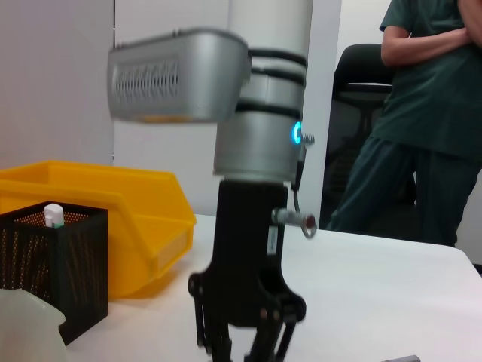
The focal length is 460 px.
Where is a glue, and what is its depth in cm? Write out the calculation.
Location: (53, 215)
Edges: (53, 204), (53, 227)
Apparent size = 227 - 204 = 23 px
Real size ≈ 1.9 cm
Distance from the camera = focal length * real size / apparent size = 460 * 1.9 / 23 = 38.0 cm
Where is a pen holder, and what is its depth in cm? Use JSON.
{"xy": [53, 271], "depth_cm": 38.6}
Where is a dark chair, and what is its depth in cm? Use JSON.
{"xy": [354, 121], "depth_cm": 231.9}
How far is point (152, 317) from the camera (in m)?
0.464
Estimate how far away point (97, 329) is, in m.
0.437
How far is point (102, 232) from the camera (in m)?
0.435
